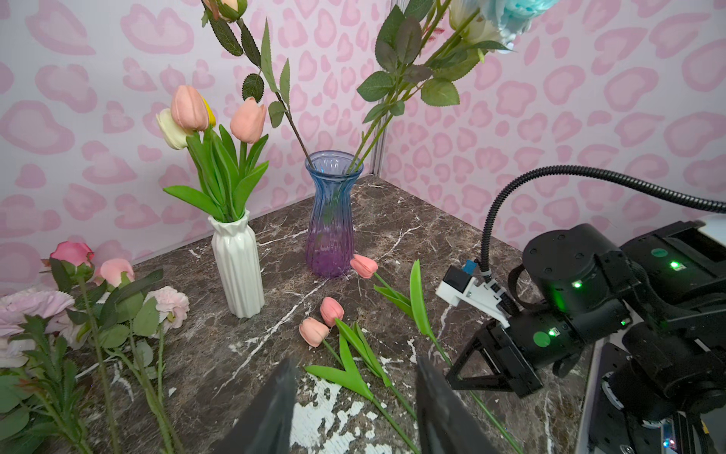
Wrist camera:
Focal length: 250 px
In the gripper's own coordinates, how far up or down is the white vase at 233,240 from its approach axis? Down by 8.9 cm
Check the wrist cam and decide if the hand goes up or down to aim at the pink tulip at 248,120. Up
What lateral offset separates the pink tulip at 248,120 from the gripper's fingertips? Left by 11.4 cm
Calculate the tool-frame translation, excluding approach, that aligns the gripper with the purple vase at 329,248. Left by 4.9 cm; down by 16.8 cm
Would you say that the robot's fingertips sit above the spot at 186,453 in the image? Yes
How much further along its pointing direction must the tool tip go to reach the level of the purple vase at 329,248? Approximately 35.6 cm
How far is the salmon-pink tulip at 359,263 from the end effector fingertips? Approximately 34.5 cm
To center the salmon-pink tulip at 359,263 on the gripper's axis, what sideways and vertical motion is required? Right by 0.8 cm; down by 16.5 cm
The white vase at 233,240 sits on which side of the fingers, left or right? Left
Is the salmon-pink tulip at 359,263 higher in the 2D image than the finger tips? Yes
